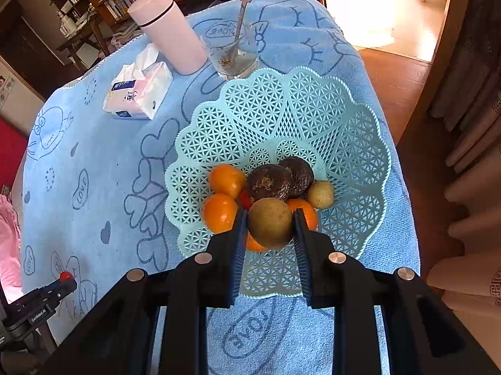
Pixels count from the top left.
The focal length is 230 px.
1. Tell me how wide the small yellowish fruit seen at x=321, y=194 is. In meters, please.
Something like 0.024 m.
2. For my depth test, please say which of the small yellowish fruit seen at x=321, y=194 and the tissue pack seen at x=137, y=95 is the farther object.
That would be the tissue pack.
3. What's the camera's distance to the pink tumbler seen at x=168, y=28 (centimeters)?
That's 26.0 cm.
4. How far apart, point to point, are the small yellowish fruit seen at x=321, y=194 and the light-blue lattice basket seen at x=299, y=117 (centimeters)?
Best guess: 8.8 cm.
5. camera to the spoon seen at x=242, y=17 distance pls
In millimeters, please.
That's 265 mm.
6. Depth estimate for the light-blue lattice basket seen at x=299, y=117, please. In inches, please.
Around 9.2 in.
